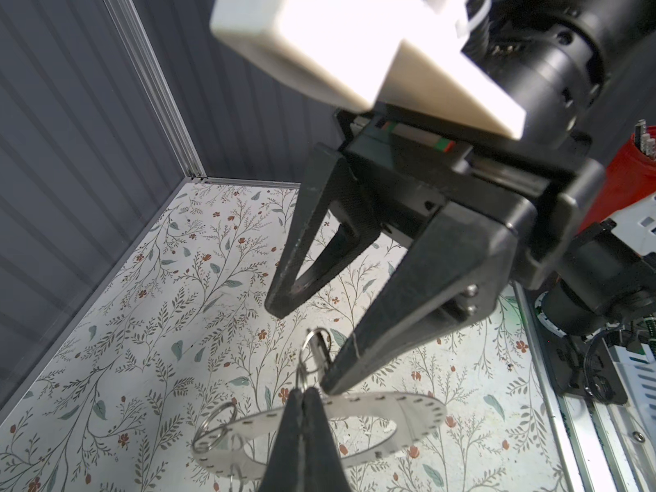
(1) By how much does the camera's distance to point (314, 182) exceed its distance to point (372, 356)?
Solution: 2.2 cm farther.
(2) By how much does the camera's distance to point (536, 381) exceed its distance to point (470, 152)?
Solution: 27.7 cm farther.
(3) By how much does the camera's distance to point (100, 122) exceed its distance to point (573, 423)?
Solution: 14.0 cm farther.
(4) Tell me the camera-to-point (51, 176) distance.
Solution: 41.4 cm or so.
